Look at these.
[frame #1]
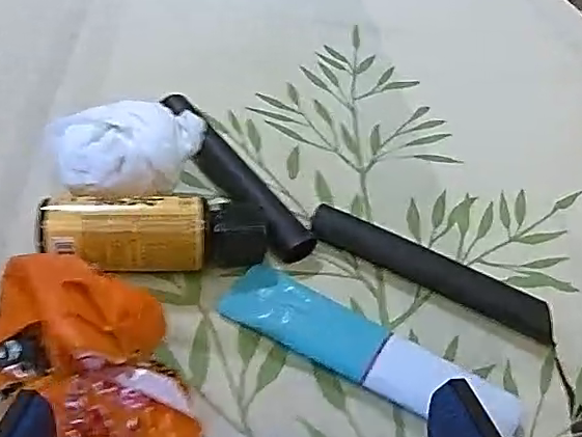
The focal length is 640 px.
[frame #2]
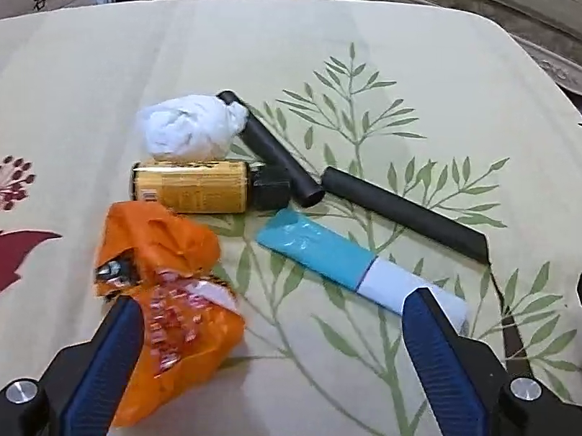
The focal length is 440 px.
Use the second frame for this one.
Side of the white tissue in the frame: left.
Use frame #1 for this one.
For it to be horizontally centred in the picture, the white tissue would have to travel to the right.
